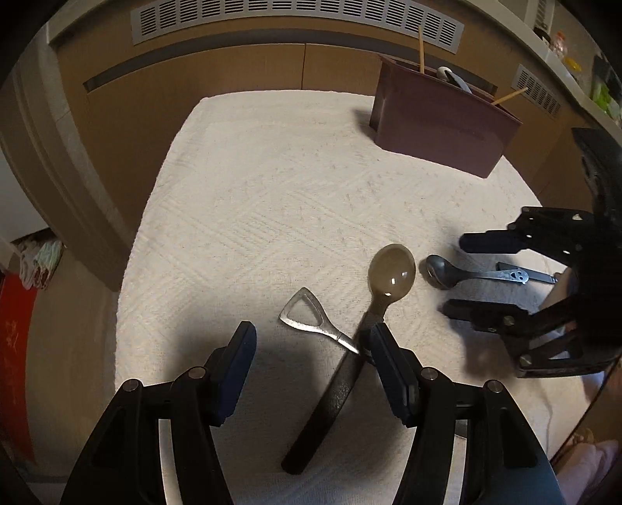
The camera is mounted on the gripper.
### I'm checking: the point at (422, 82) further than 40cm from the camera? Yes or no?
No.

### From the camera, how far is the point at (381, 223), in centimeters?
18.3

### Going by depth from the camera, is the point at (374, 203) the nearer one relative to the point at (271, 344)? Yes or no?
No.

### What's the camera-distance offset of the point at (240, 92) beyond the point at (297, 429), in centimeters?
21.7

### Measure how far the point at (381, 223) and the point at (297, 429) are from each other. Give it in centimeters.
15.6

### How far away does the point at (172, 152) sit from the point where this was shot, in centimeters?
21.2

